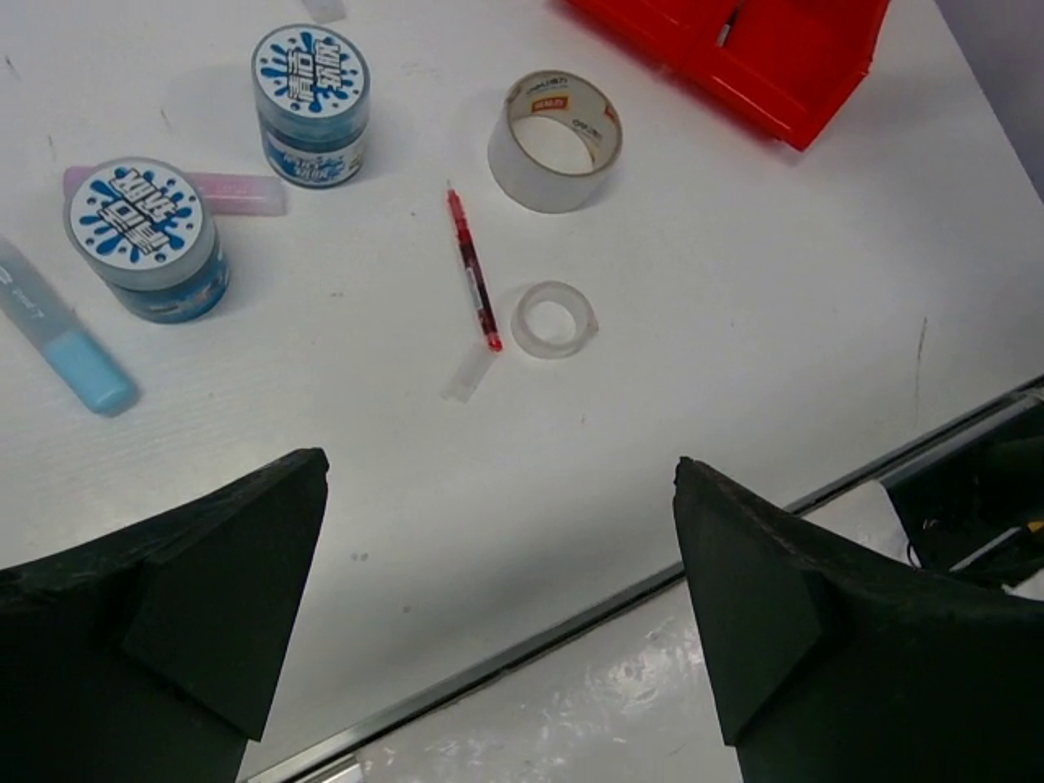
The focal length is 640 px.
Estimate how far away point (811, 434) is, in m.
0.474
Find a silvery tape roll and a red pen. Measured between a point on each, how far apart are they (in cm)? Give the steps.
Silvery tape roll: pixel (560, 97), depth ≈ 45.4 cm
Red pen: pixel (465, 243), depth ≈ 42.6 cm
Gap across the image ≈ 12.9 cm
Depth gap = 45.4 - 42.6 = 2.8 cm
Straight-line distance = sqrt(gap across the image^2 + depth gap^2) = sqrt(12.9^2 + 2.8^2) = 13.2 cm
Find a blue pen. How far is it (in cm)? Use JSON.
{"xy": [35, 309], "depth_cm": 33.7}
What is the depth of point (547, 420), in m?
0.419
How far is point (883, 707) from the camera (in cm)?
6.4
